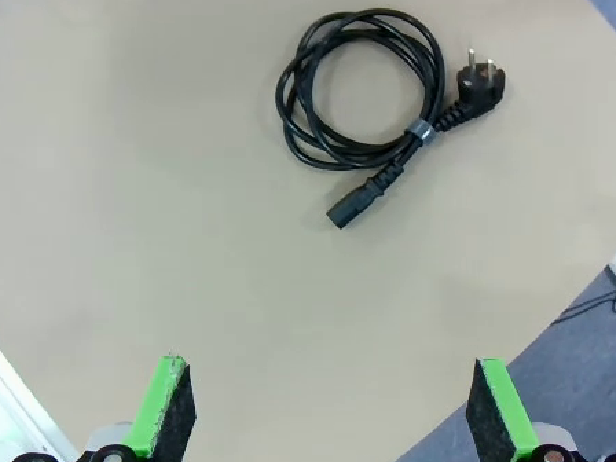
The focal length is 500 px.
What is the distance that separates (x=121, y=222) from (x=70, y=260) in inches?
2.20

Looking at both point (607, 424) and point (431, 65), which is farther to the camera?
point (607, 424)

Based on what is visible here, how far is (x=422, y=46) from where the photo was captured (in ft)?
1.201

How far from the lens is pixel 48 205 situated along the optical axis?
378 millimetres

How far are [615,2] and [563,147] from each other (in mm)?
1329

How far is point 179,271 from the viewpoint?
0.373 m

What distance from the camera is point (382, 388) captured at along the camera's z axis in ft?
1.204

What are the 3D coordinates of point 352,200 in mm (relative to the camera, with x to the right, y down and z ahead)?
(31, -22, 349)

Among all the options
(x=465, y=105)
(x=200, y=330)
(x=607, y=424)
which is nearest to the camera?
(x=465, y=105)

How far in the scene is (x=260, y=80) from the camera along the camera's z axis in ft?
1.226

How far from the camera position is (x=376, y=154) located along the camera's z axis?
363mm

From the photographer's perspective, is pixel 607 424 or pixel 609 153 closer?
pixel 609 153

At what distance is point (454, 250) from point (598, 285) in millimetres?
1126

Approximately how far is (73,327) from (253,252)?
164mm

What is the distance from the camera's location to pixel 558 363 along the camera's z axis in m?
1.235

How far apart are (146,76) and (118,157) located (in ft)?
0.227

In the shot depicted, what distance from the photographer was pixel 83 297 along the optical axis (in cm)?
37.5

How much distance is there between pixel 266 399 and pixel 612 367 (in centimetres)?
128.1

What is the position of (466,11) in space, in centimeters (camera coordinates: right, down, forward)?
(12.9, -18.1, 36.9)

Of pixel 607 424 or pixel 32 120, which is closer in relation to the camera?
pixel 32 120

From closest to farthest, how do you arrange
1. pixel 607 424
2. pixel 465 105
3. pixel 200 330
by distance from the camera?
pixel 465 105, pixel 200 330, pixel 607 424

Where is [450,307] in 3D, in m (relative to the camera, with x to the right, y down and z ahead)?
(0.108, 0.057, 0.366)

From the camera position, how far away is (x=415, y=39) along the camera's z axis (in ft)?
1.216
